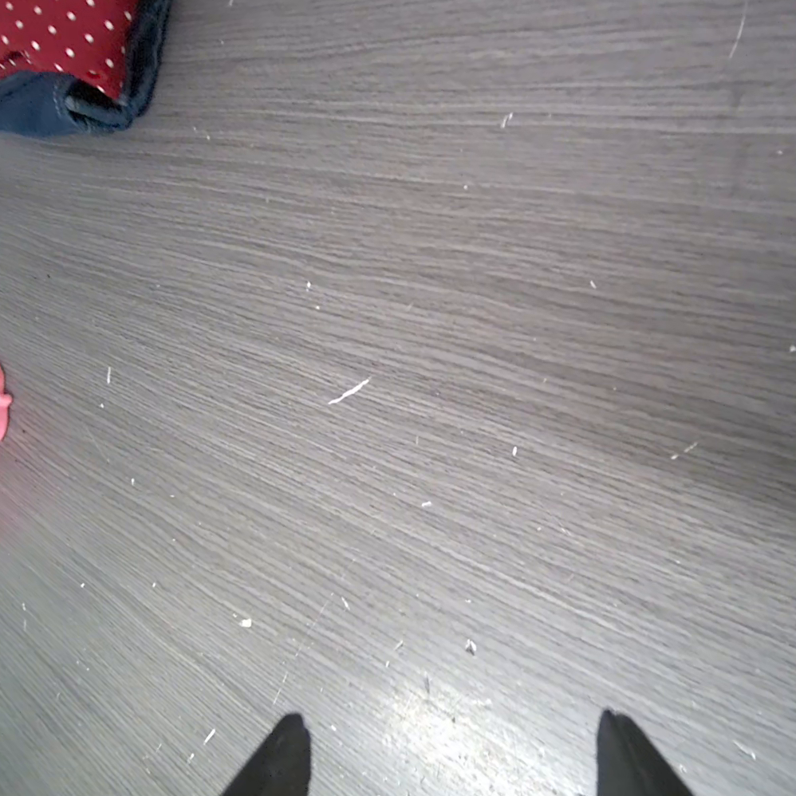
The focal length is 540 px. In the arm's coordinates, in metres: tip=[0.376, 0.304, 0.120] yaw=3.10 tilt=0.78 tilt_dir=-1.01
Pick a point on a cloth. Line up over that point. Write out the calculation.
Cloth: pixel (34, 104)
Where the gripper would land: (599, 633)
Error right in the picture ≈ -0.338 m
Error up in the picture ≈ 0.288 m
Picture right, in the arm's axes = (cos(yaw), sin(yaw)) = (cos(3.10), sin(3.10)) = (-0.999, 0.042)
Picture up, in the arm's axes = (-sin(yaw), cos(yaw)) = (-0.042, -0.999)
Move = error right · picture right + error up · picture up = -0.338 · (-0.999, 0.042) + 0.288 · (-0.042, -0.999) = (0.326, -0.302) m
Goal = tip + move = (0.376, 0.304) + (0.326, -0.302) = (0.702, 0.002) m
Length of the move = √(0.326² + (-0.302)²) = 0.444 m
Lined up before moving (within 0.02 m)? 0.444 ≥ 0.02, so no
